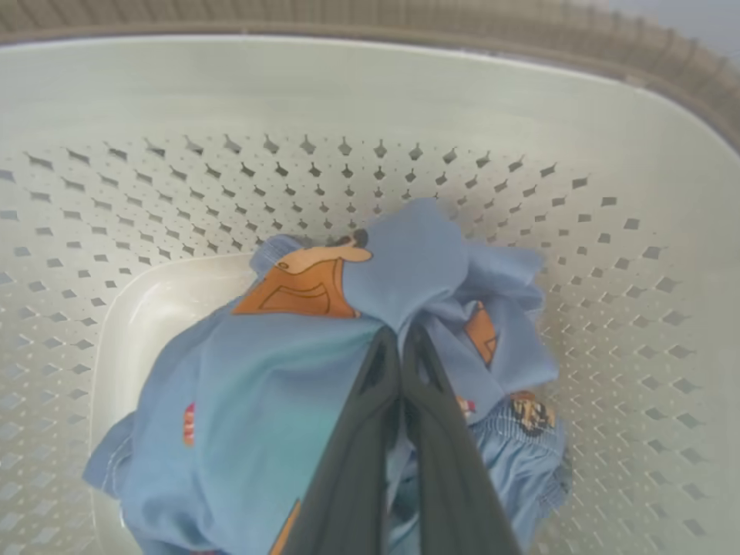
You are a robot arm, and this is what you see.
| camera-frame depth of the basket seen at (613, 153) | 4.4 inches |
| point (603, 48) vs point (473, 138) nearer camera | Point (603, 48) |
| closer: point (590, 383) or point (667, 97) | Point (667, 97) |
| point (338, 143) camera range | 5.0 inches |
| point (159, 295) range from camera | 8.3 inches |
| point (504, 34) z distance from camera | 3.4 inches |
